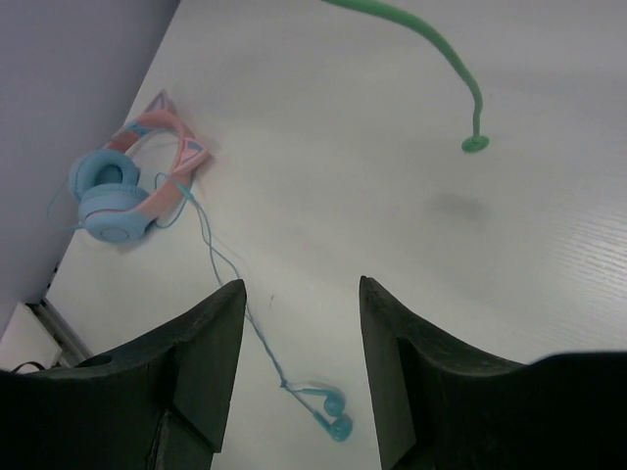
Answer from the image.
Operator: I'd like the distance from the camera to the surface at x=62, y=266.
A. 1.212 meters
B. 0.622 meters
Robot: B. 0.622 meters
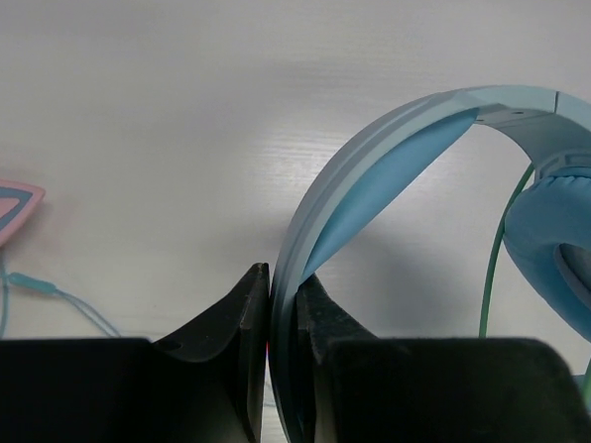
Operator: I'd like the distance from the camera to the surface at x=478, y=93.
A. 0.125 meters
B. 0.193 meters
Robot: A. 0.125 meters
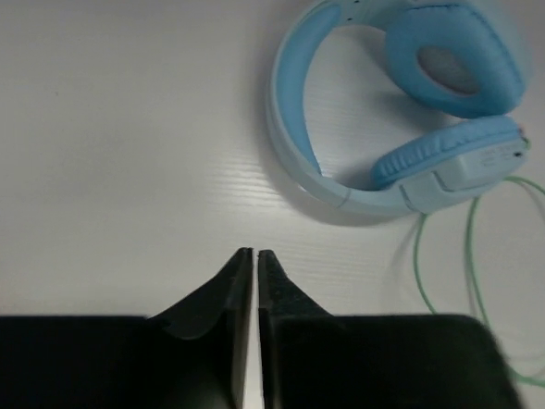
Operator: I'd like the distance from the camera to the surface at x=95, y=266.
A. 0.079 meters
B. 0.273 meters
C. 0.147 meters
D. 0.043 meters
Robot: B. 0.273 meters
